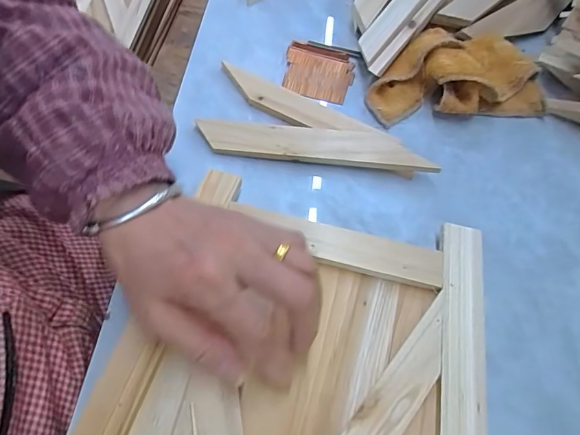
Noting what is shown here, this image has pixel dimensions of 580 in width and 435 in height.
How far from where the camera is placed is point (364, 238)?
31.0 centimetres

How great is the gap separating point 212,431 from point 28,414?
108 millimetres

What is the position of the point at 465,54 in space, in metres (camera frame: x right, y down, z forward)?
(0.153, -0.142, 0.380)

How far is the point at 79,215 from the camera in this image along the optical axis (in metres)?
0.23

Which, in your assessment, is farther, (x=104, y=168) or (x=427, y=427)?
(x=427, y=427)

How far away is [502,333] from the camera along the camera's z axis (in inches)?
11.78

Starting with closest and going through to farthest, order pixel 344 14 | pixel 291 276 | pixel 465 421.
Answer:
pixel 291 276, pixel 465 421, pixel 344 14

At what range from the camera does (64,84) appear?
0.715 ft

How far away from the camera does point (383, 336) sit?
28.2 centimetres

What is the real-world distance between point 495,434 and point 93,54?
316mm

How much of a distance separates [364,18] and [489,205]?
218 mm

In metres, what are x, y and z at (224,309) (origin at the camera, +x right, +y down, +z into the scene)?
(-0.033, 0.046, 0.216)

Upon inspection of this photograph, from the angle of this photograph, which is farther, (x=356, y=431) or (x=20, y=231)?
(x=20, y=231)

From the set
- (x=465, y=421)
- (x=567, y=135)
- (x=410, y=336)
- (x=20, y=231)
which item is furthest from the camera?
(x=567, y=135)

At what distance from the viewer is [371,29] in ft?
1.36

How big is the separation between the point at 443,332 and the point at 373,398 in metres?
0.06

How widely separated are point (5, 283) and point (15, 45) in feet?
0.47

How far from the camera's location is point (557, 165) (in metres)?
0.38

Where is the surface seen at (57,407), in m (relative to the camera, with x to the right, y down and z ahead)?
(-0.144, 0.117, 0.271)

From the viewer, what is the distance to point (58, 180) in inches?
8.74

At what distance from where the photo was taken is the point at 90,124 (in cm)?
21.8

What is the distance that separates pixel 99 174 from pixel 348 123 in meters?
0.21

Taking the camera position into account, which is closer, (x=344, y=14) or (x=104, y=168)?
(x=104, y=168)
